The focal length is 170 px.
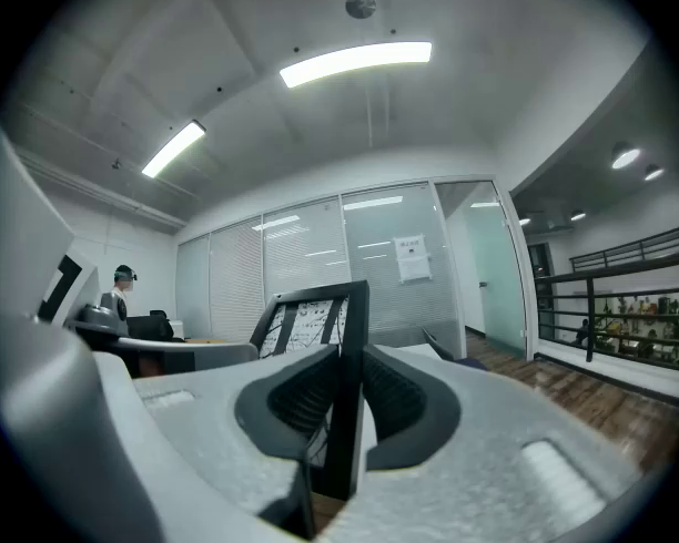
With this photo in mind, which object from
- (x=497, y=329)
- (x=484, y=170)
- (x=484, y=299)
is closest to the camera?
(x=484, y=170)

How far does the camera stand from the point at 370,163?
1979 millimetres

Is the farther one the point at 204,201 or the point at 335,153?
the point at 204,201

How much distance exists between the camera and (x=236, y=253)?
2250 mm

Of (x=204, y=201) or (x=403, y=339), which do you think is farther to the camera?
(x=204, y=201)

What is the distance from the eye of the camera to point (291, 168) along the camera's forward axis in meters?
2.220

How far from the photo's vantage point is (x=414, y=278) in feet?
5.666

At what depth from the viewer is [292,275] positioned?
6.633 feet

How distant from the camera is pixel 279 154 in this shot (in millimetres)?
2285

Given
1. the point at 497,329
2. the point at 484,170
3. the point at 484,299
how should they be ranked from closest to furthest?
the point at 484,170
the point at 497,329
the point at 484,299

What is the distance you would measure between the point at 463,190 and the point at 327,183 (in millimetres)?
1824

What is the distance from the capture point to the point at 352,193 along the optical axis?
77.56 inches

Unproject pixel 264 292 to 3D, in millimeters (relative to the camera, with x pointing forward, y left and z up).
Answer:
(2085, 970, -270)

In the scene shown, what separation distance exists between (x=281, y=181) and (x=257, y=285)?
1537mm

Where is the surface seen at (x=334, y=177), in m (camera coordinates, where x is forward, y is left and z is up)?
(2.062, 0.076, 1.255)

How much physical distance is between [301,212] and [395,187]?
4.073ft

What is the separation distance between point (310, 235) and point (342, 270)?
0.603 meters

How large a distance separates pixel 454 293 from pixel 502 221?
1248 millimetres

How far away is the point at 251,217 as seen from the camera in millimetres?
2249

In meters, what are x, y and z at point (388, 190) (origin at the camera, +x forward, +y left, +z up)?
(1.882, -0.604, 1.004)

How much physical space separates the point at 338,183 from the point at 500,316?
3074 millimetres

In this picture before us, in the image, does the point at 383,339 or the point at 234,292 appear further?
the point at 234,292

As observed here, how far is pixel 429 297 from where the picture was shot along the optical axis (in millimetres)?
1674
